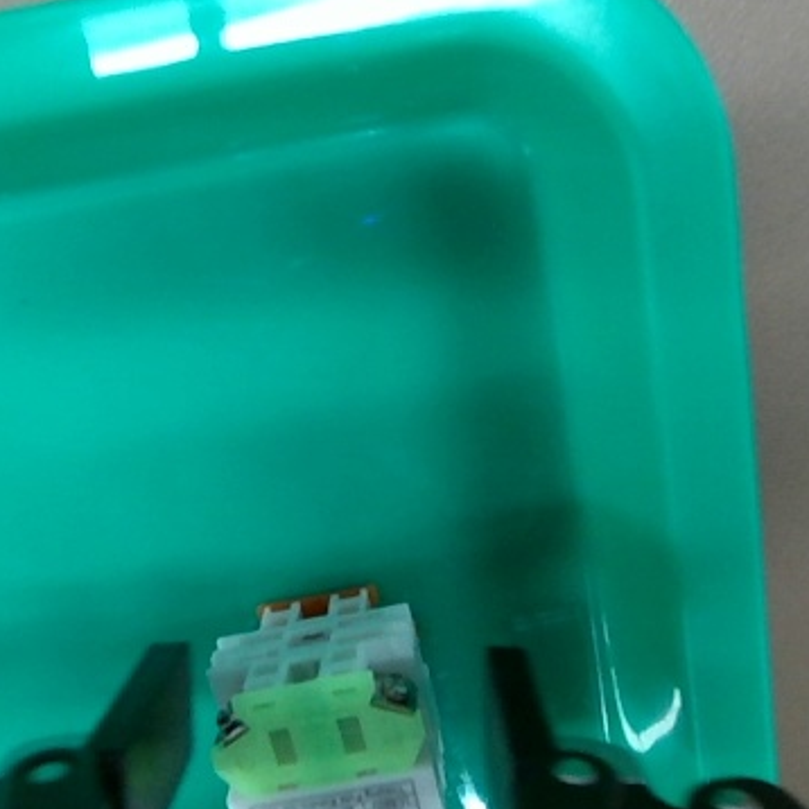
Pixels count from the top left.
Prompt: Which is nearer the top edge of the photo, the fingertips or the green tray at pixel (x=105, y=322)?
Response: the green tray at pixel (x=105, y=322)

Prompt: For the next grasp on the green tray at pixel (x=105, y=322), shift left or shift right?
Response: left

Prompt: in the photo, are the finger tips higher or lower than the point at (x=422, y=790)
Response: higher

